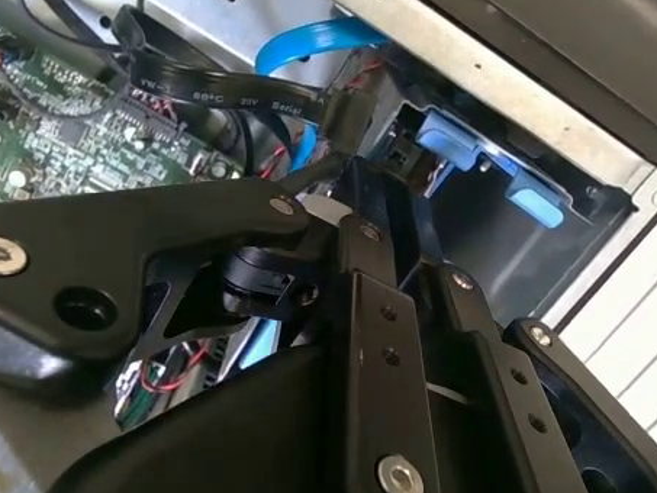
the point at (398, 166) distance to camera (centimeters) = 16.2
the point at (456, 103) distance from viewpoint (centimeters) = 15.3
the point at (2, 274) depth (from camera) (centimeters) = 7.1
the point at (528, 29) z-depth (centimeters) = 12.8
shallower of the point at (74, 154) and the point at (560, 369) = point at (560, 369)
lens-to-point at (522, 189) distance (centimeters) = 15.4
